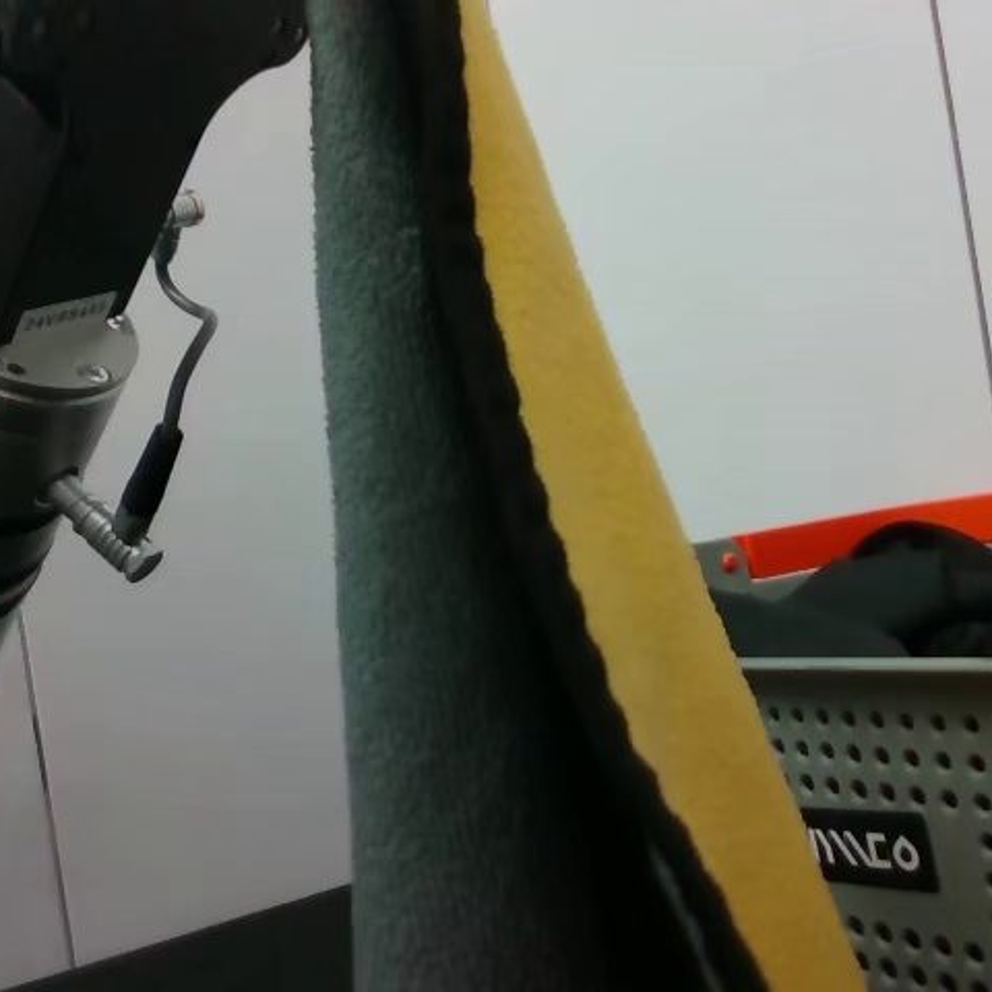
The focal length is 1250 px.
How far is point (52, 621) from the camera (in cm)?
75.1
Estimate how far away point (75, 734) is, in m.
0.753
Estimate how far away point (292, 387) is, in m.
0.856
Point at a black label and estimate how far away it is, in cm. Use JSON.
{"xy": [875, 848], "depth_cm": 36.9}
